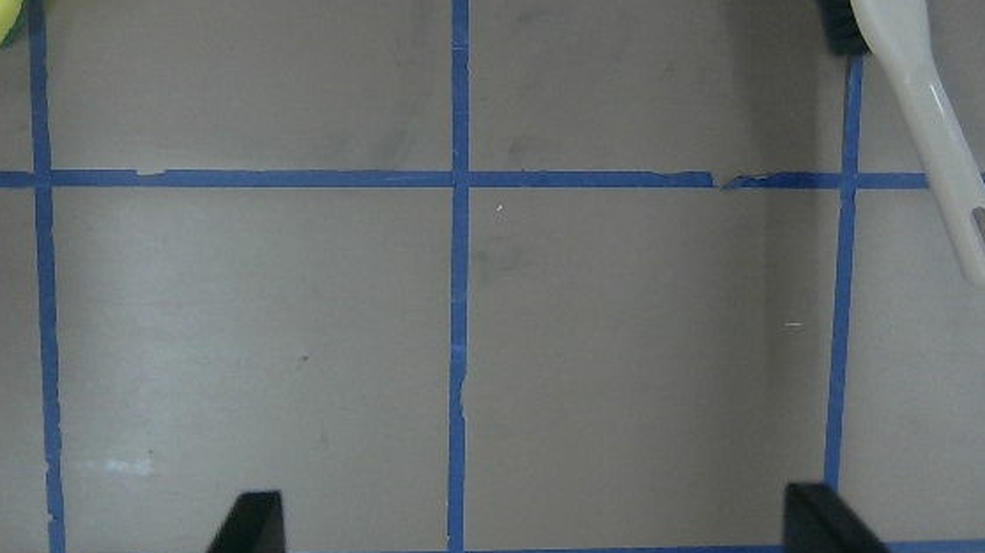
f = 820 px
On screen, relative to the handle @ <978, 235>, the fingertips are lower.
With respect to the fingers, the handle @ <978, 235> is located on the right.
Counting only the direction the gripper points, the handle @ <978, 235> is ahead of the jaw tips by 0.270 m.
